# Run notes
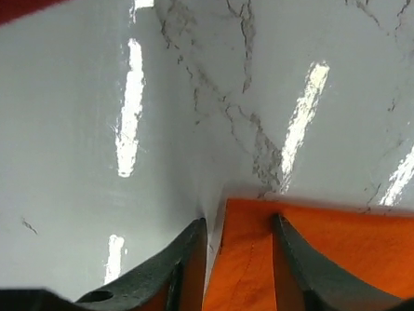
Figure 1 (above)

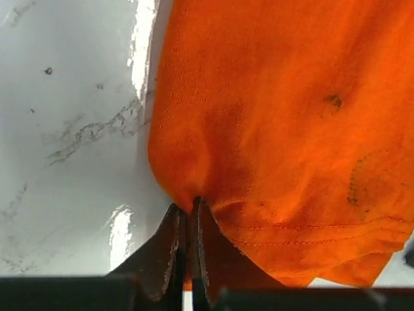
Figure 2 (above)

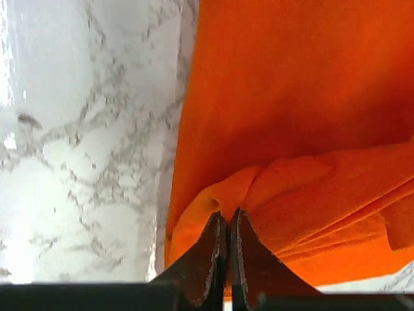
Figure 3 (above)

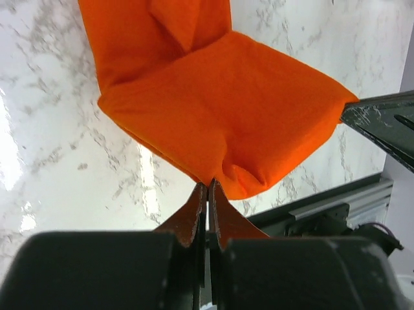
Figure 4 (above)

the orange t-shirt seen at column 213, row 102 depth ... 0.23 m
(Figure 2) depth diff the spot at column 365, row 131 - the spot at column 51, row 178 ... 0.04 m
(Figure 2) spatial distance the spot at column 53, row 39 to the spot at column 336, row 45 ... 0.09 m
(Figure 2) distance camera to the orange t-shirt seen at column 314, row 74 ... 0.14 m
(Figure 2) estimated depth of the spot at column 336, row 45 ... 0.14 m
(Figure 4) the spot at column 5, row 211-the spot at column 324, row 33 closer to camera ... The spot at column 5, row 211
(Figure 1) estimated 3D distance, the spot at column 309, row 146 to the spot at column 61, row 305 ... 0.11 m
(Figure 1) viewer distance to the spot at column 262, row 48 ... 0.12 m
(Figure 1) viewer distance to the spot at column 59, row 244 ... 0.15 m
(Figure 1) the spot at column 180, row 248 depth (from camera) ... 0.10 m
